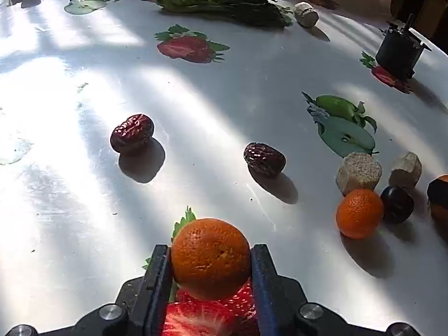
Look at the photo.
Prompt: Suppose a straight sweep across the picture passes the red date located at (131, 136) and then the orange located at (211, 259). Does it end on the left or right side?
Response: Right.

Prompt: Which has less clearance from the photo's top edge, the orange located at (211, 259) or the red date?
Response: The red date.

Prompt: To line the tangerine located at (437, 208) up vertically with the red date in the picture, must the tangerine located at (437, 208) slide to the right?
Response: No.

Prompt: A hand reaching in from which edge of the photo is more likely to knock the tangerine located at (437, 208), left or right?
Response: Right.

Prompt: Rejecting the object shown lower in the frame, which of the tangerine located at (437, 208) or the red date would be chosen?
Response: The red date.

